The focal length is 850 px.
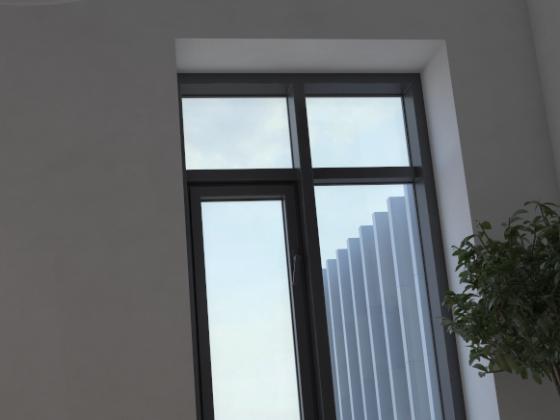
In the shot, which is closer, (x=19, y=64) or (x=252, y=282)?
(x=19, y=64)

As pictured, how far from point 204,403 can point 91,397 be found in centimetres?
66

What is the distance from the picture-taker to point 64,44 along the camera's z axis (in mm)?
3837

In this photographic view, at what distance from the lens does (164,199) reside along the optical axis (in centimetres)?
370

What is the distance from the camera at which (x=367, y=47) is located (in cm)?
423

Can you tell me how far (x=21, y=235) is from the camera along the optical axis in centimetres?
353

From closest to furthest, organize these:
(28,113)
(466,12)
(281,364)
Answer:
(28,113)
(281,364)
(466,12)

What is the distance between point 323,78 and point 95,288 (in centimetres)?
167

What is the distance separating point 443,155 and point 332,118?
2.03ft

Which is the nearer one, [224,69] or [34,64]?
[34,64]

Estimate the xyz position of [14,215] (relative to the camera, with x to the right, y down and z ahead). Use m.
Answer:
(-1.12, 0.02, 3.55)

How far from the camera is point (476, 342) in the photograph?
3289 millimetres

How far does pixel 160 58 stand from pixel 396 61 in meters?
1.22

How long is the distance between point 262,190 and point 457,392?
1.34 m

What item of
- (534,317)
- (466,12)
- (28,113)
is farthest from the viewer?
(466,12)

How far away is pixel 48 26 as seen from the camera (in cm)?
385

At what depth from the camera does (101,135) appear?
3.74 m

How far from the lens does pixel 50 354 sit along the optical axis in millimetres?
3396

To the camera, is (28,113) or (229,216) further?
(229,216)

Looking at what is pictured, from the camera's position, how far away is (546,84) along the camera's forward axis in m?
4.20

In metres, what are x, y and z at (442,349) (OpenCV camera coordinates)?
(0.78, 0.67, 4.13)

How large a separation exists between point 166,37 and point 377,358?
182 centimetres

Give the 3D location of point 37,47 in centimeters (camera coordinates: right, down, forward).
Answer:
(-109, -73, 381)
